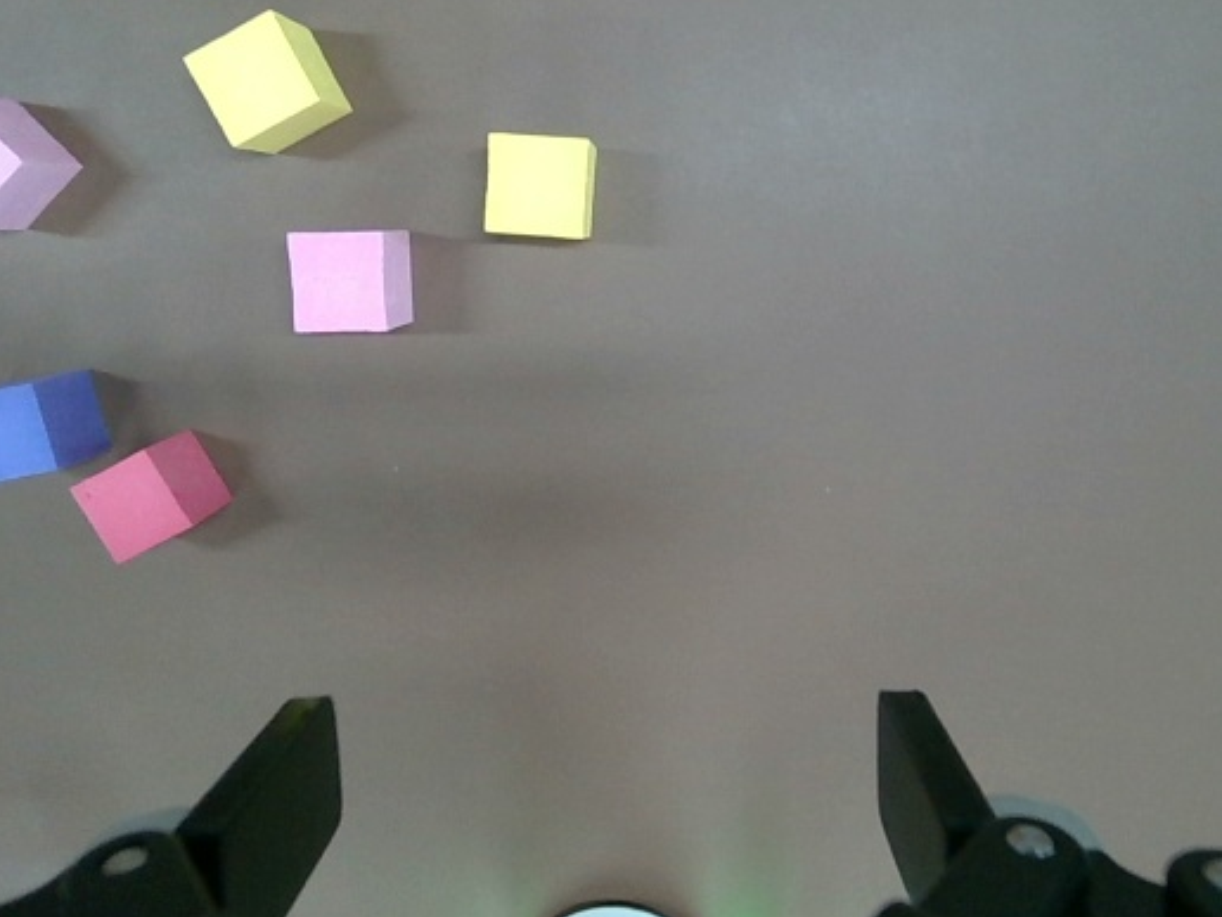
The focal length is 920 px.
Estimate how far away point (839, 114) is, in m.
0.605
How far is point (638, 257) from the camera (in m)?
0.623
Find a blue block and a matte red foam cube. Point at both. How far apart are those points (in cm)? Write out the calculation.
Blue block: at (39, 425), depth ≈ 57.9 cm
Matte red foam cube: at (166, 489), depth ≈ 59.0 cm
Gap in the image plane ≈ 8.8 cm
Depth gap = 59.0 - 57.9 = 1.1 cm
Distance = sqrt(gap in the image plane^2 + depth gap^2) = sqrt(8.8^2 + 1.1^2) = 8.9 cm
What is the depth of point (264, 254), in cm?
62.7
